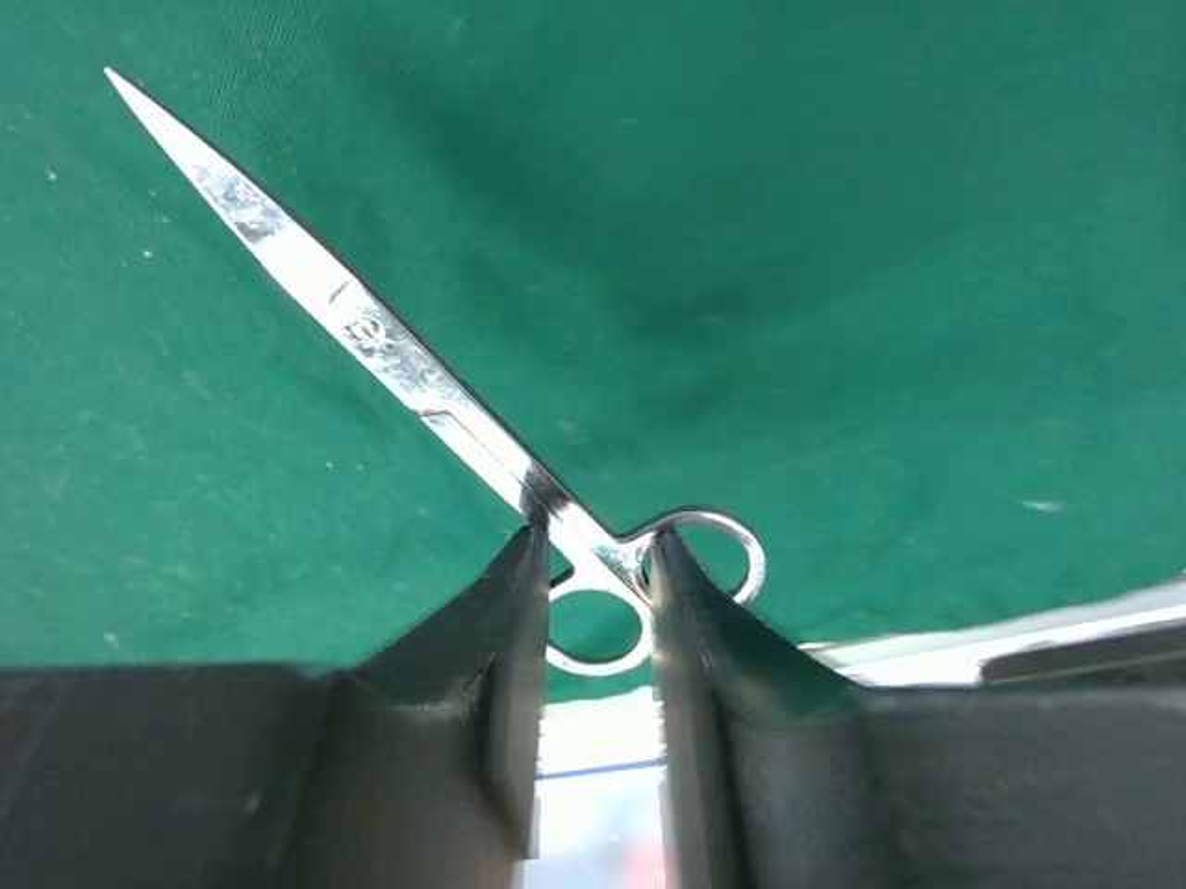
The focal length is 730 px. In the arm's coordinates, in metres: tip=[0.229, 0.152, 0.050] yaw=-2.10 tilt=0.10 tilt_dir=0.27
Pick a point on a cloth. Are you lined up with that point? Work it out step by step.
Cloth: at (834, 241)
Going straight down, the gripper lands at: (601, 543)
Gap right in the image ≈ 0.042 m
Gap up in the image ≈ 0.047 m
Image right, in the arm's axes = (cos(yaw), sin(yaw)) = (cos(-2.10), sin(-2.10)) = (-0.505, -0.863)
Image up, in the arm's axes = (-sin(yaw), cos(yaw)) = (0.863, -0.505)
Move = gap right · image right + gap up · image up = 0.042 · (-0.505, -0.863) + 0.047 · (0.863, -0.505) = (0.019, -0.060) m
Target = tip + move = (0.229, 0.152) + (0.019, -0.060) = (0.248, 0.092) m
Length of the move = √(0.019² + (-0.060)²) = 0.063 m
Lined up (within 0.02 m)? 0.063 ≥ 0.02, so no
